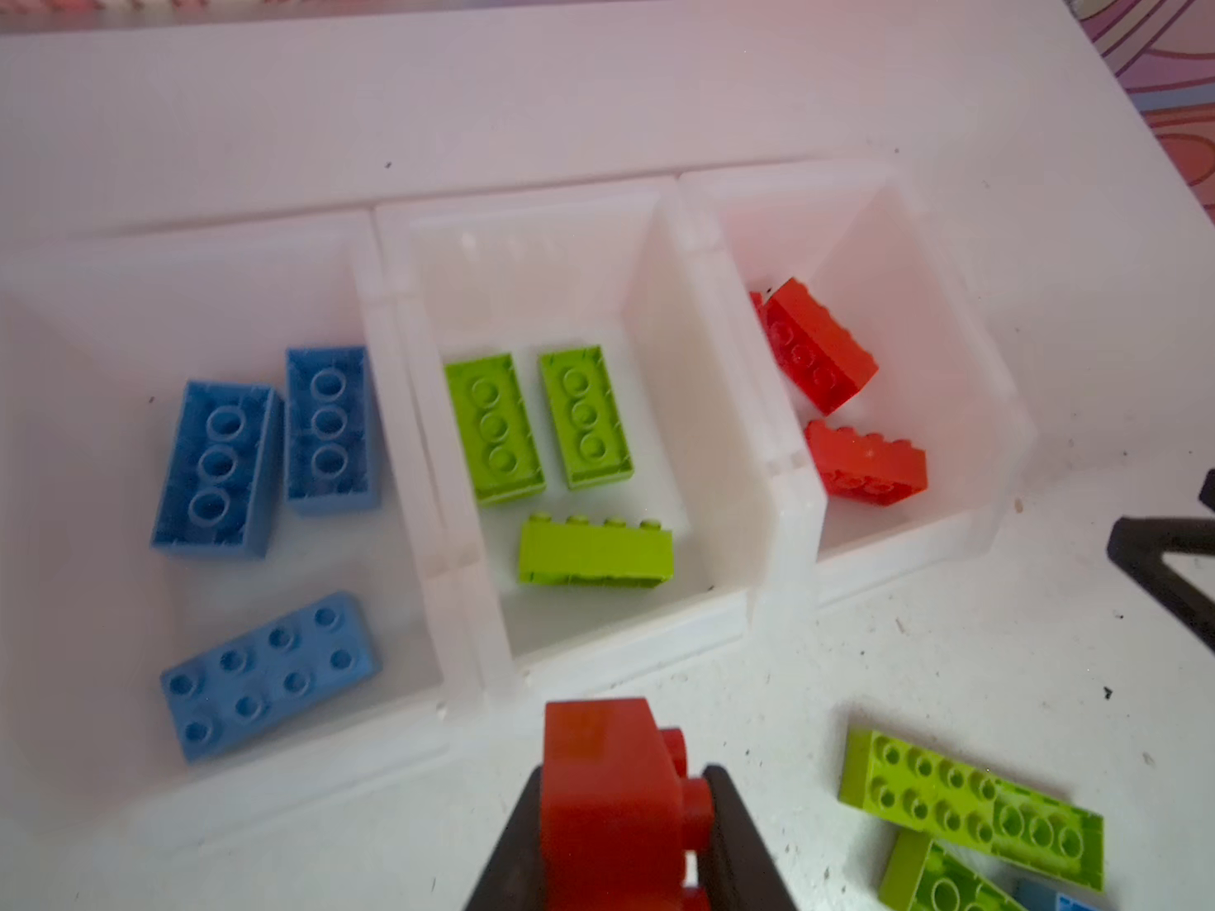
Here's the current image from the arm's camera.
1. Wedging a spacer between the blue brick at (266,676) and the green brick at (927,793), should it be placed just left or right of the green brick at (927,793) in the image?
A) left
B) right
A
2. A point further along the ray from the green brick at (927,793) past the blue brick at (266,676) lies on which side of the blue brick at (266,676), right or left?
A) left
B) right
A
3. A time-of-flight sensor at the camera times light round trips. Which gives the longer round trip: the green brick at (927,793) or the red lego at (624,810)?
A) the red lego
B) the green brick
B
